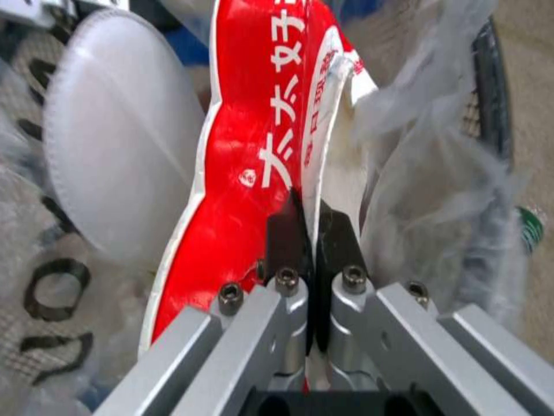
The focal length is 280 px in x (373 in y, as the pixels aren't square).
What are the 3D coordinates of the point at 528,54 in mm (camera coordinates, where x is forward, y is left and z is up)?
(671, -606, 281)

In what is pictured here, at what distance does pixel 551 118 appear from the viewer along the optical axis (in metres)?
0.593

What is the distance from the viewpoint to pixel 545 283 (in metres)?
0.460

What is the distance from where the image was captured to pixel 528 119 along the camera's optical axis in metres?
0.594

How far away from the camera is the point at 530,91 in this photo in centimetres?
62.6

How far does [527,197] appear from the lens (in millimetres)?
523

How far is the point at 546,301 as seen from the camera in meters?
0.450

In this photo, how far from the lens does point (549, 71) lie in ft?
2.122

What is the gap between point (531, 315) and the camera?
1.453ft

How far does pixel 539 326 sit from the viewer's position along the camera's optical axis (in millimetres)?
435
